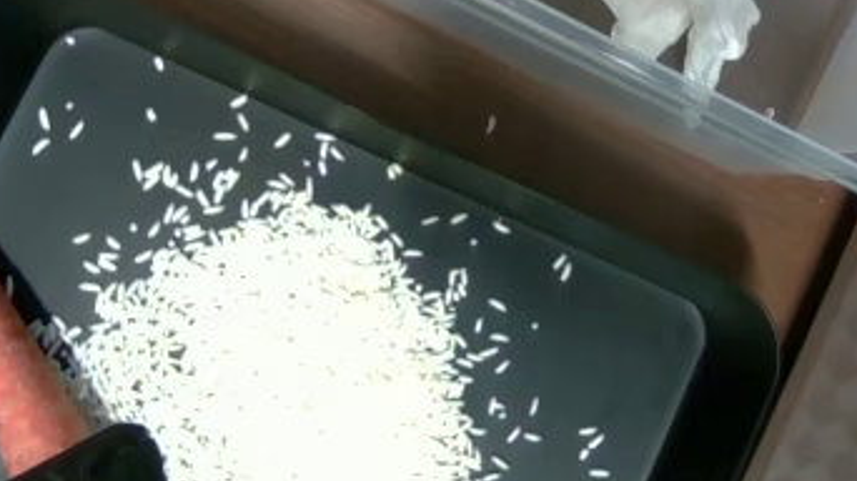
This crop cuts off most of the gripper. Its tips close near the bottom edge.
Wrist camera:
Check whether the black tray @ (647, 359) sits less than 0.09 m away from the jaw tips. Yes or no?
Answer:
No.
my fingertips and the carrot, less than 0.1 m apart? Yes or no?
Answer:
No.
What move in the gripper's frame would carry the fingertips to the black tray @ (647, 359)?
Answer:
Right by 0.038 m; down by 0.119 m; forward by 0.167 m.
